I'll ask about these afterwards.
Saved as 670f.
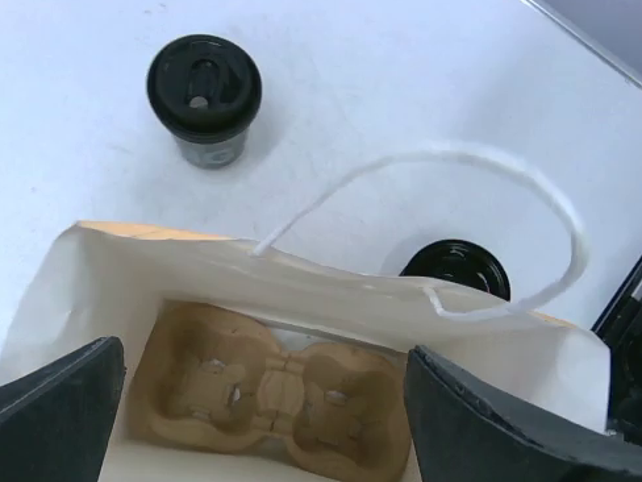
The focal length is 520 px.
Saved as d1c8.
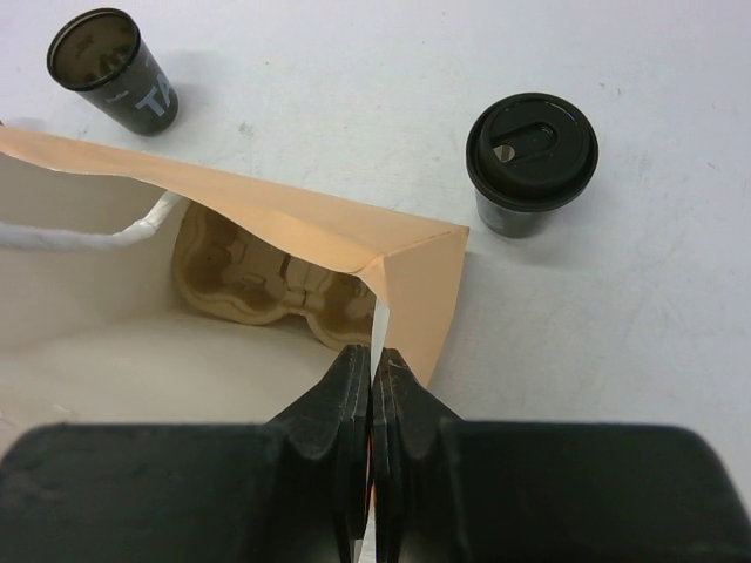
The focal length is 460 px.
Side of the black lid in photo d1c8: right.
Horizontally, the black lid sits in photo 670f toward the left.
